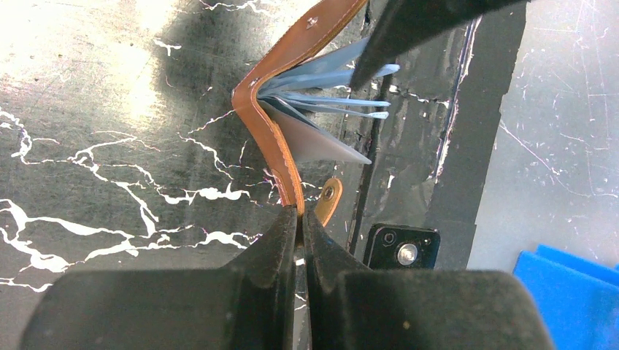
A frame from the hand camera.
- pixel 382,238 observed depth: 27.7 centimetres
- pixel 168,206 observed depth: 21.9 centimetres
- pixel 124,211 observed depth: 21.1 centimetres
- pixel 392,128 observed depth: 26.4 centimetres
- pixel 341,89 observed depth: 23.4 centimetres
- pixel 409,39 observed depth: 8.2 centimetres
